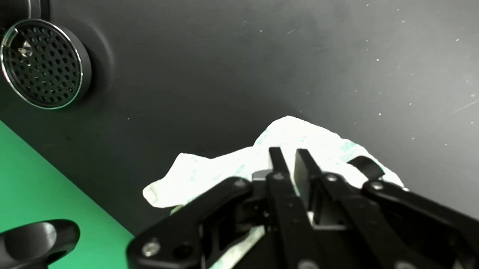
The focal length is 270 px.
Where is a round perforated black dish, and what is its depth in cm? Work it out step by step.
Position in the image: (45, 67)
Edges: (8, 83), (81, 42)
Size in the image = √((81 - 8)² + (83 - 42)²) = 84 px
True size ≈ 9.2 cm
Distance = focal length · true size / size in the image = 270 · 9.2 / 84 = 29.6 cm
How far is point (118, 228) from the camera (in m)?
0.369
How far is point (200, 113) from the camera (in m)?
0.315
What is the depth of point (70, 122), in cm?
33.7
